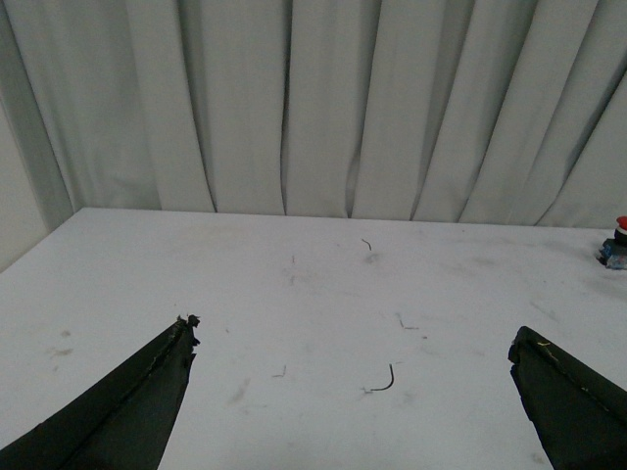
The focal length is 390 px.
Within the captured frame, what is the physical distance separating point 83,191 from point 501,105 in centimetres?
69.8

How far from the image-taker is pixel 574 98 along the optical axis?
0.554 m

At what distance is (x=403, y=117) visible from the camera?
0.576 metres

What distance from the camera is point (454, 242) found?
64.8 centimetres

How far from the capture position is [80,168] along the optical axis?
653 millimetres

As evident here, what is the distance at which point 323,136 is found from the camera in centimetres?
60.2

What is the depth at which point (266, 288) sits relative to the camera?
52.7 centimetres

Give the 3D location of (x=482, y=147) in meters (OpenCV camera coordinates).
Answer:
(0.264, -0.147, 0.610)

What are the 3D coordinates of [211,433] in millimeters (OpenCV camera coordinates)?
(-91, 171, 344)

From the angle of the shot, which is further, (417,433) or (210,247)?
(210,247)

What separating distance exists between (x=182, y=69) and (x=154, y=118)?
90 mm

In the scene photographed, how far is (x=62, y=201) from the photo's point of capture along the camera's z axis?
2.144 ft

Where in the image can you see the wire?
(392,379)

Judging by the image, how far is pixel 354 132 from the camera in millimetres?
598

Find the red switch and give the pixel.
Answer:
[616,246]

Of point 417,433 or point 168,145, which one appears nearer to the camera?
point 417,433

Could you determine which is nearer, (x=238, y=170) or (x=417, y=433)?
(x=417, y=433)

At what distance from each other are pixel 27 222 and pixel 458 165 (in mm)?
673

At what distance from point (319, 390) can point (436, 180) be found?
0.406 meters
